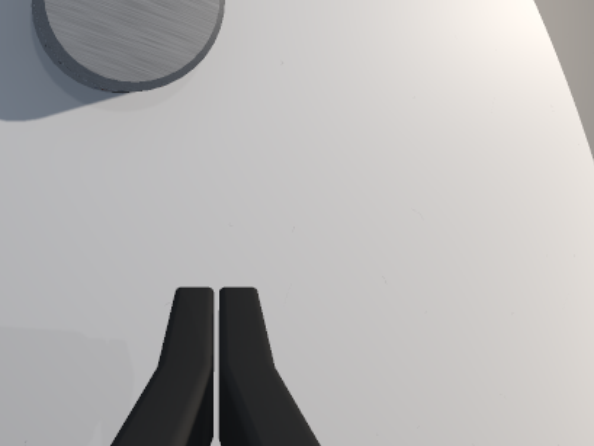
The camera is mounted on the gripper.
(1) i need the depth for pixel [474, 278]
A rough figure will do.
Solution: 397 millimeters
(2) I'm checking: pixel [355, 95] further than 800 millimeters from the camera?
Solution: No
(3) Estimate the camera's range to pixel [488, 289]. A rough figure will do.
Solution: 407 millimeters
